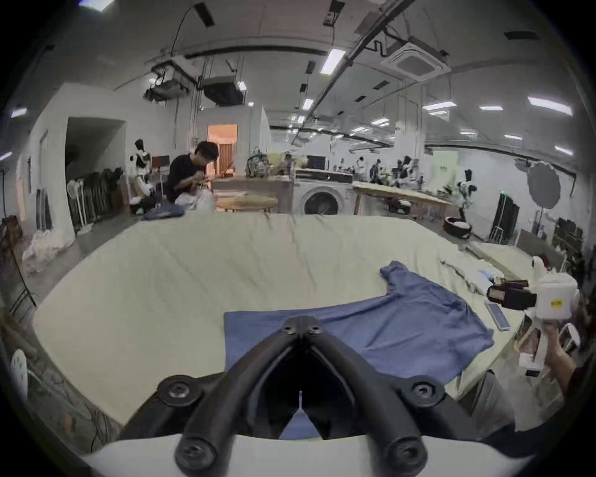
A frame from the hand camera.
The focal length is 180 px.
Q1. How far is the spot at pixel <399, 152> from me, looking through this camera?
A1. about 564.1cm

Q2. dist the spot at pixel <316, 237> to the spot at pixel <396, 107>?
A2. about 813.9cm

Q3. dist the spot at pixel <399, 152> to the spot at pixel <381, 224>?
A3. about 652.5cm

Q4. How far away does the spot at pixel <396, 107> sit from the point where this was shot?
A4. about 530.1cm

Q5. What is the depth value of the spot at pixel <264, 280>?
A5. about 49.8cm

